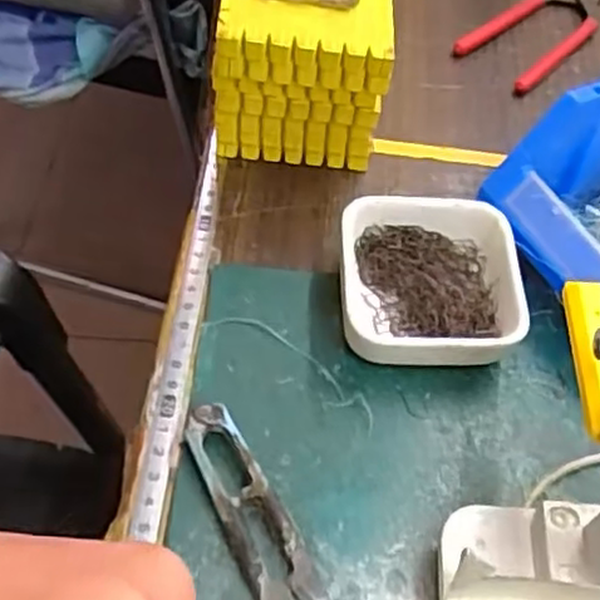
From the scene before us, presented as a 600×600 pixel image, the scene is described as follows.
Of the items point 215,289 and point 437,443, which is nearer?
point 437,443

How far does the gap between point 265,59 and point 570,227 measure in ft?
0.528

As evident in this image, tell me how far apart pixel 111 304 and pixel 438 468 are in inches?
34.75

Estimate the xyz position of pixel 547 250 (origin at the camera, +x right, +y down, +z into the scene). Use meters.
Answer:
(0.117, -0.023, 0.356)

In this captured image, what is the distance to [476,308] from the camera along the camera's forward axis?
36.2cm

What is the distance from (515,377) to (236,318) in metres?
0.130

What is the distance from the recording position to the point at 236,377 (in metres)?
0.346

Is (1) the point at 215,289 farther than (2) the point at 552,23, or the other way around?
(2) the point at 552,23

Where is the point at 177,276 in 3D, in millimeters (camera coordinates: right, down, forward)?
(-56, -12, 378)

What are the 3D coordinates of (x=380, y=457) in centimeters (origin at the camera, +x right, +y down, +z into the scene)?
(3.5, 6.6, 33.2)

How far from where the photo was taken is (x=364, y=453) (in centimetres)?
33.2

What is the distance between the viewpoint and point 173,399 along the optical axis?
34.1 cm

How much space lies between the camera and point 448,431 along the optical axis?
340 millimetres

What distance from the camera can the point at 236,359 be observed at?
1.152ft

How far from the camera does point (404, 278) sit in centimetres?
36.4

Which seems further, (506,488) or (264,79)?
(264,79)

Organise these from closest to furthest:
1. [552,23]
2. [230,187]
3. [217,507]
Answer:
[217,507] < [230,187] < [552,23]

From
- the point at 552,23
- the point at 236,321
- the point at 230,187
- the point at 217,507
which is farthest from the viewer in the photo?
the point at 552,23

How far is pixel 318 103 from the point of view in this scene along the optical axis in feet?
1.254

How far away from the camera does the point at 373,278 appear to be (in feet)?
1.207

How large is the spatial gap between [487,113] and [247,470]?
0.275m

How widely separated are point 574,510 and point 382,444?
3.29 inches

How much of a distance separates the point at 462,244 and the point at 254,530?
0.166m
